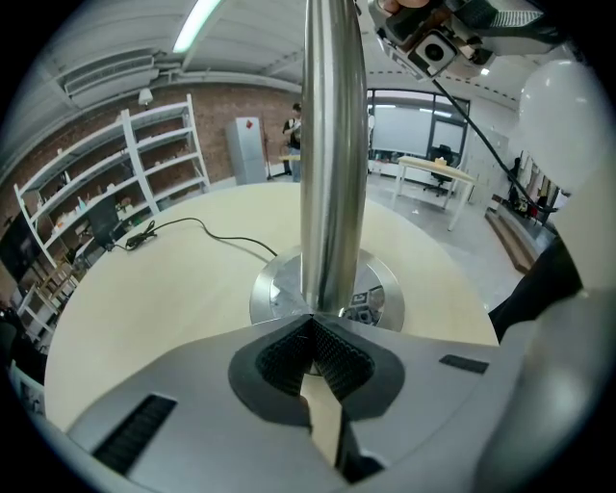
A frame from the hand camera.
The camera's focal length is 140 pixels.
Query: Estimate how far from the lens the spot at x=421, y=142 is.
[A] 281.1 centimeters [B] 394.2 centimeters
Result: [A] 281.1 centimeters
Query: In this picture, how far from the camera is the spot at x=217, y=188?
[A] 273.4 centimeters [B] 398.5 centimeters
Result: [A] 273.4 centimeters
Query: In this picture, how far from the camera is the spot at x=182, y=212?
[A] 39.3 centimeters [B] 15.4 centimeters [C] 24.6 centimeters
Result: [A] 39.3 centimeters
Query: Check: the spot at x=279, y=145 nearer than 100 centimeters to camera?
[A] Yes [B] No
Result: [B] No
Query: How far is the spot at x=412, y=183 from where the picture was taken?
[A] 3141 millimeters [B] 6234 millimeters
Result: [A] 3141 millimeters
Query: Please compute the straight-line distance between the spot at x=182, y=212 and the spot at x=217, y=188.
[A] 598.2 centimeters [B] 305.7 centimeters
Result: [B] 305.7 centimeters
